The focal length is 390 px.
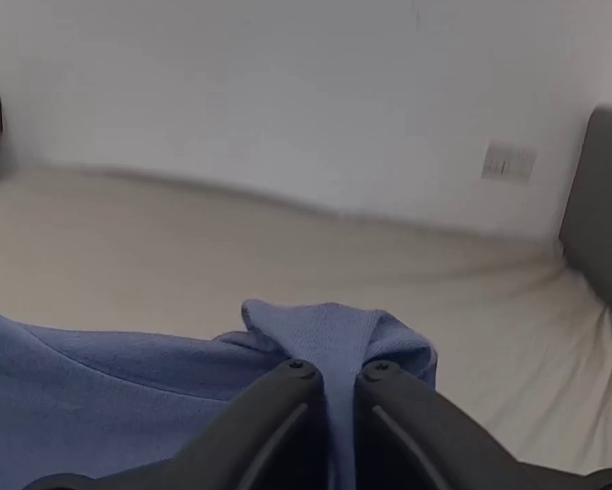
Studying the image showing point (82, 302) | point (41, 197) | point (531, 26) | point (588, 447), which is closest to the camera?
point (588, 447)

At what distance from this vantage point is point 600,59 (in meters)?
0.952

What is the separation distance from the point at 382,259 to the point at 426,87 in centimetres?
54.7

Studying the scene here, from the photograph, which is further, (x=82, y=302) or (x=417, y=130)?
(x=417, y=130)

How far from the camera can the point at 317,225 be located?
3.888 ft

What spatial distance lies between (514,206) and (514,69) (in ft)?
1.536

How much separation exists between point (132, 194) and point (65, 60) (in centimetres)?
60.2

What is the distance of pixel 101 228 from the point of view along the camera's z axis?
3.250 ft

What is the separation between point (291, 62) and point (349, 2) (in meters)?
0.257

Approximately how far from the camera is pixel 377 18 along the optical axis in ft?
3.333

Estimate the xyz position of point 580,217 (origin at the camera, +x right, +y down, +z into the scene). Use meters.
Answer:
(0.881, -0.061, 1.060)

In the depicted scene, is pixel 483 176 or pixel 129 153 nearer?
pixel 483 176

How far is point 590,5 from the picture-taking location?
0.877 metres

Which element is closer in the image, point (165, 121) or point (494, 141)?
point (494, 141)

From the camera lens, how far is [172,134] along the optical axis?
1.263 meters

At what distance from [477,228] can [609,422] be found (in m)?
0.853

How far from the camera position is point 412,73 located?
108.0 centimetres

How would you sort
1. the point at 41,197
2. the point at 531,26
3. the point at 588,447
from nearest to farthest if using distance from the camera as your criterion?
the point at 588,447, the point at 531,26, the point at 41,197

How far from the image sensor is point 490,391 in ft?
2.056

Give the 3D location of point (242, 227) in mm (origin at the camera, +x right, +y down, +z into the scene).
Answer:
(-181, -48, 1113)

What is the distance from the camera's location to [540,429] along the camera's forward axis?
0.538 m

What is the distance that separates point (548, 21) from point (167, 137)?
1333mm

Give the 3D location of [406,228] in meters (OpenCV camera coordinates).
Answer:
(0.323, -0.050, 1.236)
